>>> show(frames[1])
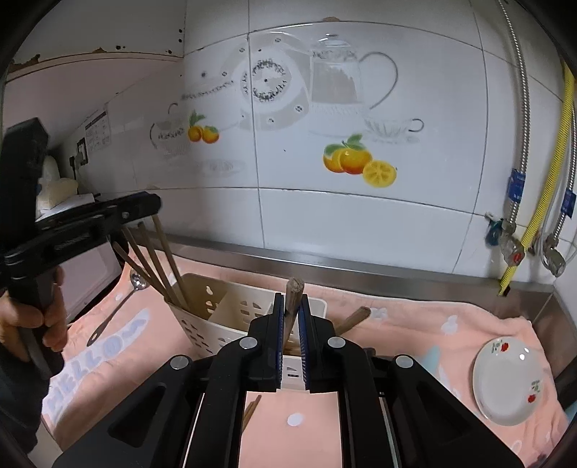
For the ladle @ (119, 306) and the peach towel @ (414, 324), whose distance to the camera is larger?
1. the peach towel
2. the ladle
2
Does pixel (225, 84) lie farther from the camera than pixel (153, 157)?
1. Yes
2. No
2
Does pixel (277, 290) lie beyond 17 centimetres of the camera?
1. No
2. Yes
2
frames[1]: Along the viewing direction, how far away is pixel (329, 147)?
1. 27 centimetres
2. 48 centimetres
1
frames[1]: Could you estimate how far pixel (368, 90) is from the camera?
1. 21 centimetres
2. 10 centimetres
1
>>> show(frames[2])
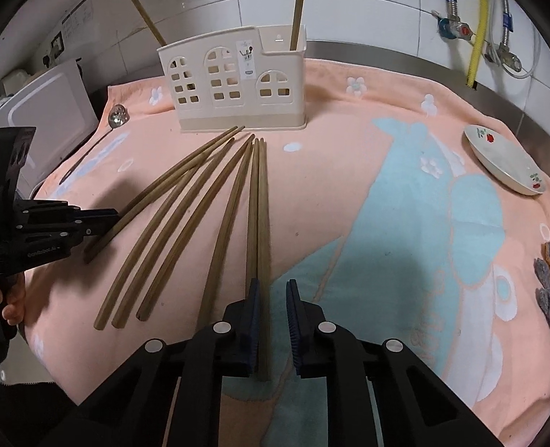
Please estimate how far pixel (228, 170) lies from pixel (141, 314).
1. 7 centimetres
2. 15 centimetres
2
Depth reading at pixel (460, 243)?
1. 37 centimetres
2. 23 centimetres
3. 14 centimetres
3
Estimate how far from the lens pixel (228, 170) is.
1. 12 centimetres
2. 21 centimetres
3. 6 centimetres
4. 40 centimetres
2
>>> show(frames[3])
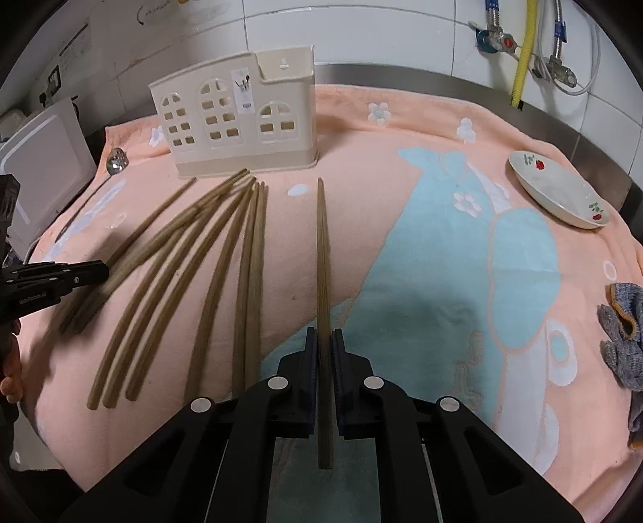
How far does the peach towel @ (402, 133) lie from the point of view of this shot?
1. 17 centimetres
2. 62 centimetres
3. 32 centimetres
3
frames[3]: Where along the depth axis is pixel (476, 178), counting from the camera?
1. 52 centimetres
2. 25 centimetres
2
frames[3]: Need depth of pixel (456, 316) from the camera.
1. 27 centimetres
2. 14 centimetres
2
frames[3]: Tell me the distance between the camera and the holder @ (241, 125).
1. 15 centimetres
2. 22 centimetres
2
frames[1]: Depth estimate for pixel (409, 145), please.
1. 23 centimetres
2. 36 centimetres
1
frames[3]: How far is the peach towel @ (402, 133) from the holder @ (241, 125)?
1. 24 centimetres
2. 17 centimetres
1
